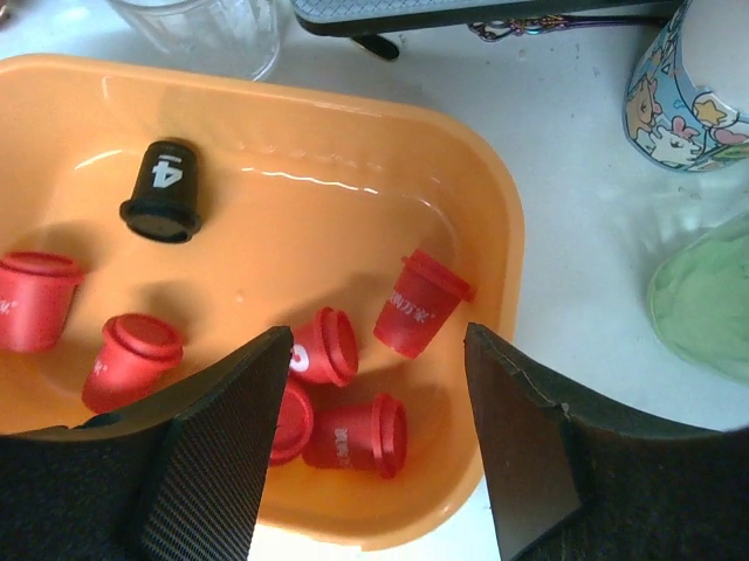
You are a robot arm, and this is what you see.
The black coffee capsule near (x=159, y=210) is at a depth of 20.7 centimeters.
